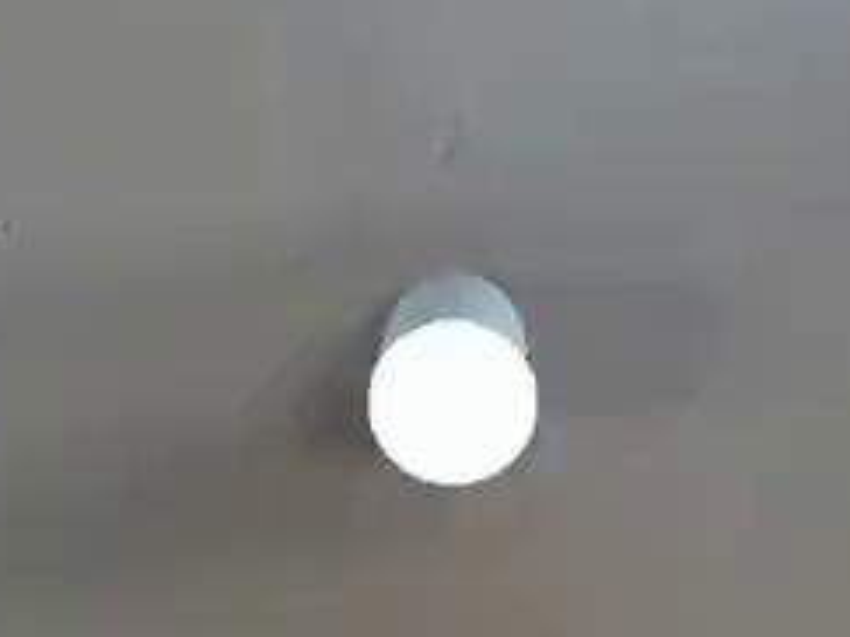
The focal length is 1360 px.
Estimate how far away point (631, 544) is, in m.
0.585
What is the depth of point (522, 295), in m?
0.571
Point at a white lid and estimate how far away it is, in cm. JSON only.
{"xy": [449, 386], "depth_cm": 45.7}
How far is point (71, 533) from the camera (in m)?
0.589
